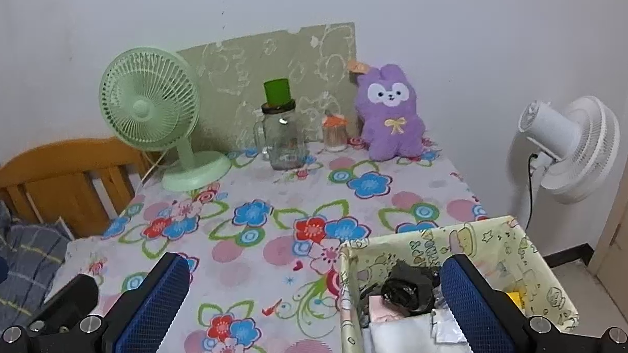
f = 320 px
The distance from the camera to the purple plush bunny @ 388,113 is 64 cm.
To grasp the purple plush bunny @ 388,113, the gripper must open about 12 cm.
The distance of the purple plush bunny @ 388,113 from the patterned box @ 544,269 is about 46 cm.
